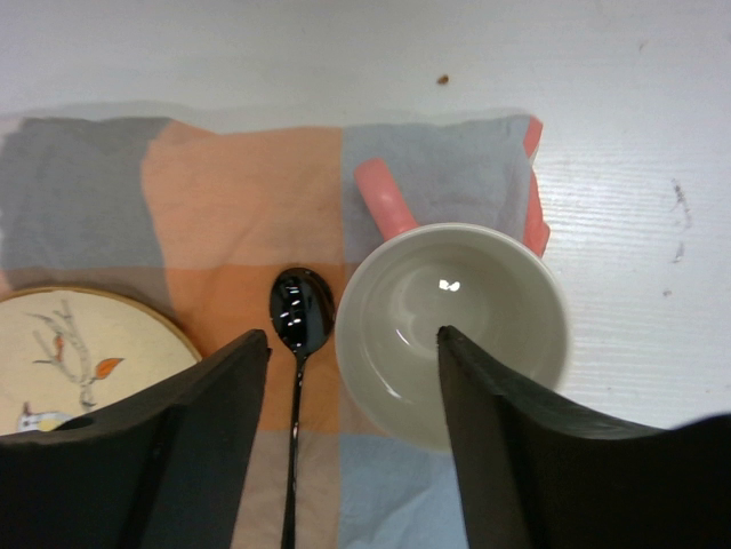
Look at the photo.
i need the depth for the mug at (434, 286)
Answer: 196 mm
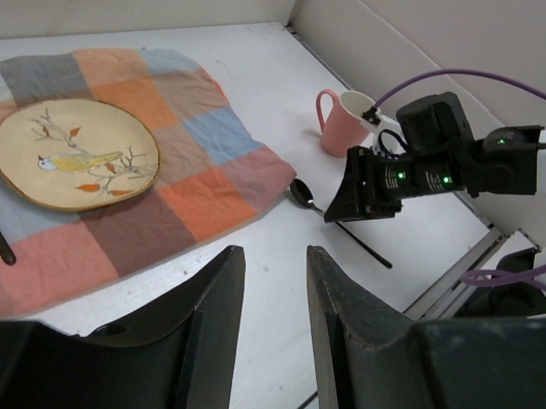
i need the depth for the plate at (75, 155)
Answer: 545 mm
